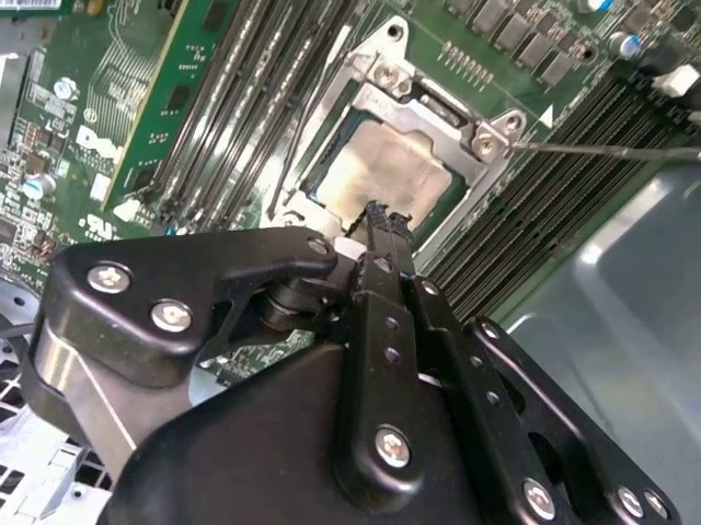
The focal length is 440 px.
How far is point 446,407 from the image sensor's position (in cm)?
8.6

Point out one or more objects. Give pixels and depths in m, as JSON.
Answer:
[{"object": "cpu cover", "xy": [438, 115], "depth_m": 0.160}]

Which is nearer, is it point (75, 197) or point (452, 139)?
point (452, 139)

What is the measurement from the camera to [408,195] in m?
0.174

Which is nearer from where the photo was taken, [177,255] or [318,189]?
[177,255]

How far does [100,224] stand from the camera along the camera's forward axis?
0.630ft

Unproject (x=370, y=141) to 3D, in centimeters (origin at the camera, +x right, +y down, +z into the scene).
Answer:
(0.8, -4.5, 16.3)

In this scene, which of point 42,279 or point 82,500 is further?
point 42,279

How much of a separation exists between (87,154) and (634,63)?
0.209 metres

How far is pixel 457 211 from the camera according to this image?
182 millimetres

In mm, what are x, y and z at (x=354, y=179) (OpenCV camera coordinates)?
(2, -32, 171)

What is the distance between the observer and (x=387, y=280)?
4.71 inches

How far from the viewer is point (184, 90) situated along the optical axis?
14.8 centimetres

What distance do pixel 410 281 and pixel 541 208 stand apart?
3.37 inches

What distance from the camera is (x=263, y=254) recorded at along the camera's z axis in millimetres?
98

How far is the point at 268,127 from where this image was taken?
16.6cm

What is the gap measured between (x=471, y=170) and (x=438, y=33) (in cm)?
5.1

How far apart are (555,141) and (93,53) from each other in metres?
0.176
